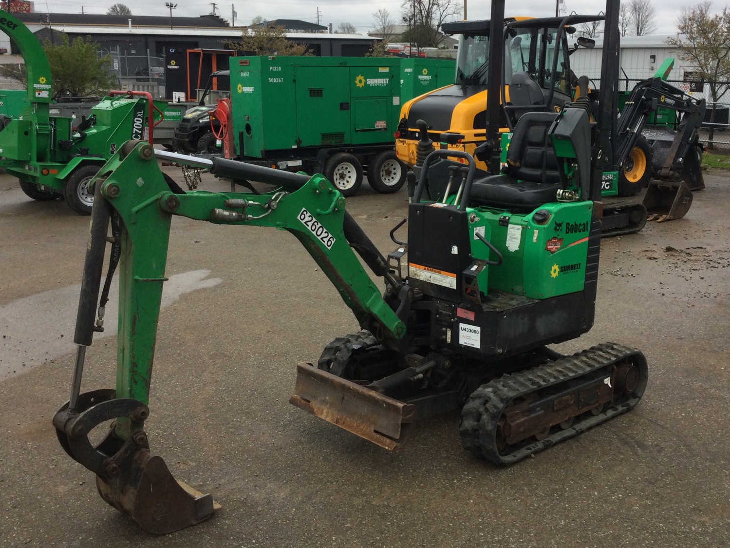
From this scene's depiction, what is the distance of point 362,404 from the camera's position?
4.64 m

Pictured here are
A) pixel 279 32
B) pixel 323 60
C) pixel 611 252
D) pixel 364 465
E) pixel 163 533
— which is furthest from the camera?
pixel 279 32

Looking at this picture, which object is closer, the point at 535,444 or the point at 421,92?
the point at 535,444

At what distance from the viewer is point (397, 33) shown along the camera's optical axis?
218ft

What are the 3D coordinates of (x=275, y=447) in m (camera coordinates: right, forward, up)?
(-0.55, 4.90, -1.08)

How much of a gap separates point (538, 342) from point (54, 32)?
114 feet

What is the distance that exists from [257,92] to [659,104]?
6.74 m

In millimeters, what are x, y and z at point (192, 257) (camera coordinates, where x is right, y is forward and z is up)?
(-2153, 9775, 214)

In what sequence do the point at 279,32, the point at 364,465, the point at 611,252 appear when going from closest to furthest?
the point at 364,465
the point at 611,252
the point at 279,32

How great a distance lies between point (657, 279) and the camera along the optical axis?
28.4ft

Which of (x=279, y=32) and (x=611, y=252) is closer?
(x=611, y=252)

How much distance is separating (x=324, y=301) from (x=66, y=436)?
4321mm

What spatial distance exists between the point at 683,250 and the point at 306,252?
5009 millimetres

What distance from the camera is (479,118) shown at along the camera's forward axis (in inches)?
478

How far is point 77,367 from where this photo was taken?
373 centimetres

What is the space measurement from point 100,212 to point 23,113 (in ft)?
32.6

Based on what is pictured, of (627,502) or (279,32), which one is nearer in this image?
(627,502)

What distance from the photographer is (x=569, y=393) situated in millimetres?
4882

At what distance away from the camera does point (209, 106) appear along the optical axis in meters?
19.0

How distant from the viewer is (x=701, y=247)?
10.2m

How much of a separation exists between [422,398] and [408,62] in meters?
11.2

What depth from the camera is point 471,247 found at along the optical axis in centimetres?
473

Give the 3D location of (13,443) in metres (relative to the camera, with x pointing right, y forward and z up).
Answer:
(-2.21, 5.03, -1.06)
